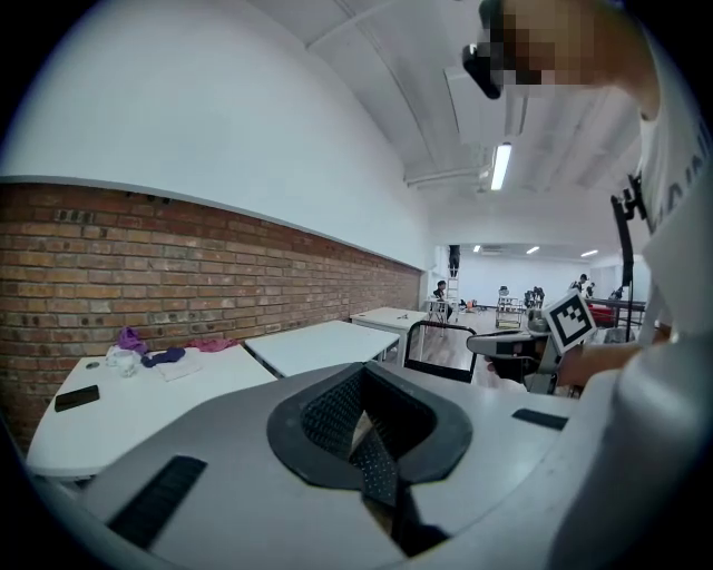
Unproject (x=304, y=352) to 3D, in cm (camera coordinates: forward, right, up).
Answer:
(77.5, -26.7, -34.5)

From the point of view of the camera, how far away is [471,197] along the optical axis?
308.8 cm

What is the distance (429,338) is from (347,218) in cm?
284.4

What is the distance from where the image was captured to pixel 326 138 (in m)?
1.020

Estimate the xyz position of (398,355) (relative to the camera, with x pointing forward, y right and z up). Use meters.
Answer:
(1.336, 0.334, -0.619)

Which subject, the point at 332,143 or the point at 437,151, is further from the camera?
the point at 437,151

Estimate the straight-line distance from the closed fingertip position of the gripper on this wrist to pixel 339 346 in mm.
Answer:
838

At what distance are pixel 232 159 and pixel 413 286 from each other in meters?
3.431

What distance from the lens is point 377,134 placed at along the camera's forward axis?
163.5cm

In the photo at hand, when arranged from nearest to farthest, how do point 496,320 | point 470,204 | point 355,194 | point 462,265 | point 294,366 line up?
point 294,366 < point 355,194 < point 470,204 < point 496,320 < point 462,265

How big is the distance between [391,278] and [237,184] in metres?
2.123

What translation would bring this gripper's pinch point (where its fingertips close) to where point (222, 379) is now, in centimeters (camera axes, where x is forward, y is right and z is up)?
(32.7, -47.7, -27.9)

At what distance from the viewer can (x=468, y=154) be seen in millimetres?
1996

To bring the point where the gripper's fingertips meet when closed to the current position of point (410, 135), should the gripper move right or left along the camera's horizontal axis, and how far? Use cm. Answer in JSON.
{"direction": "right", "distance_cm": 69.5}

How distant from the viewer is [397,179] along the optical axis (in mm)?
2136

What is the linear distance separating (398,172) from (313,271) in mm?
2037

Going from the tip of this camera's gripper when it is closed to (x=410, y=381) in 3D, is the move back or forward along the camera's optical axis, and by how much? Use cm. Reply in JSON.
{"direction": "back", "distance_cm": 2.8}

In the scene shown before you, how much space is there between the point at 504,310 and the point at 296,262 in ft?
20.350

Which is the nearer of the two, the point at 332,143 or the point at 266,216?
the point at 266,216

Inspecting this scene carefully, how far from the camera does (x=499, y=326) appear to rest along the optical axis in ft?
11.345

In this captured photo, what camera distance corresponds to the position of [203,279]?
63.1cm

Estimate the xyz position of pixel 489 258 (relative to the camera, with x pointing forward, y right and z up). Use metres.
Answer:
(4.788, 4.391, 0.805)

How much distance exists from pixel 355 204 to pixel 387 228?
2.103 ft

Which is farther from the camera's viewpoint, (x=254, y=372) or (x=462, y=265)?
(x=462, y=265)

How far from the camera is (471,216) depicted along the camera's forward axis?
123.77 inches

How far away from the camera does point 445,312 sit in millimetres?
3751

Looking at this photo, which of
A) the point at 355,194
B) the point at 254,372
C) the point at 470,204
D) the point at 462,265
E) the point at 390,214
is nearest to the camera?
the point at 254,372
